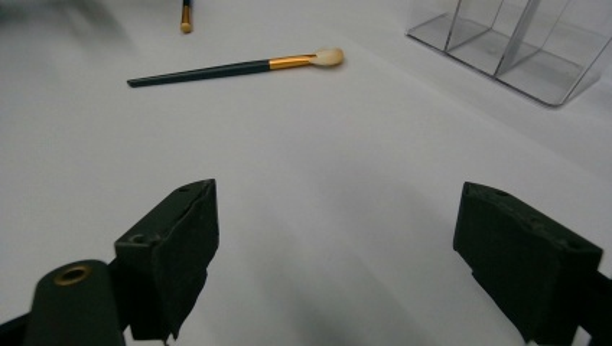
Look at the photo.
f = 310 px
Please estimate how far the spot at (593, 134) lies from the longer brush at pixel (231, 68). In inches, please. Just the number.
9.1
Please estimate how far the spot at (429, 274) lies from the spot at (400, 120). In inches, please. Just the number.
3.8
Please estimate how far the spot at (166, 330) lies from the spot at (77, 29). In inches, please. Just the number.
14.0
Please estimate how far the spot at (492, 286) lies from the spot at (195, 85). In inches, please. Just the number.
8.7
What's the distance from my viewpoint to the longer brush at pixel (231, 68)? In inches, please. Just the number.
9.1
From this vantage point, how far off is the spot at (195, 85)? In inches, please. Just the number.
9.1
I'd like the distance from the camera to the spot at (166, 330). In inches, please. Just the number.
2.6
